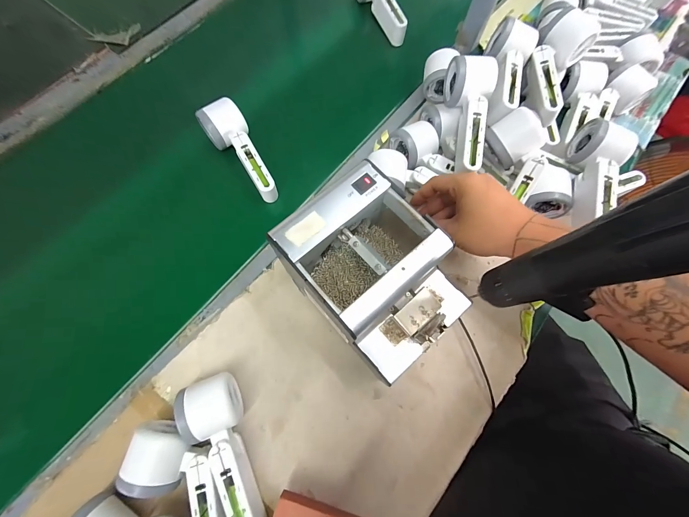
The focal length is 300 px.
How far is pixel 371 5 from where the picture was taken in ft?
1.931

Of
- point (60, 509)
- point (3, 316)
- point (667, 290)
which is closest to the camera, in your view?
point (667, 290)

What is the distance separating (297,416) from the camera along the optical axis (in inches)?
13.86

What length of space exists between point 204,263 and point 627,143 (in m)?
0.675

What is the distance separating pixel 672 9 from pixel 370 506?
1.049 metres

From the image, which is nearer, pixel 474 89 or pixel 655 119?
pixel 474 89

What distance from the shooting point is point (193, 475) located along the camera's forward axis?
0.970 ft

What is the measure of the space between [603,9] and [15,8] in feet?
3.627

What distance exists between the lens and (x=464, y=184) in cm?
32.2

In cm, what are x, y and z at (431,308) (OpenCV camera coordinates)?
(8.5, 4.9, 28.9)

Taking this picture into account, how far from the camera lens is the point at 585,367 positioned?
431 mm

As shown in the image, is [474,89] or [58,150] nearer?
[474,89]

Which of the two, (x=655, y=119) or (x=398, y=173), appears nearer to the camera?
(x=398, y=173)

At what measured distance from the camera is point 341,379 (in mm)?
366

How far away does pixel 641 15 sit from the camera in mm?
541

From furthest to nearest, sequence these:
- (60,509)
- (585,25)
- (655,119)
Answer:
(655,119)
(585,25)
(60,509)

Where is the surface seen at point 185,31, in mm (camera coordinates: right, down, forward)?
(-303, -432, 565)

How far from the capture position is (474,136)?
0.377 metres

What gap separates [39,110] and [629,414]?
1.023 metres

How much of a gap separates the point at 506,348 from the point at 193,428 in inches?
14.49

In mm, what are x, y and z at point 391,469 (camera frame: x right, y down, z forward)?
(53, 239, 336)

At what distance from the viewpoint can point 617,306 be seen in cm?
26.0

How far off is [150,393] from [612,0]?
98.5cm
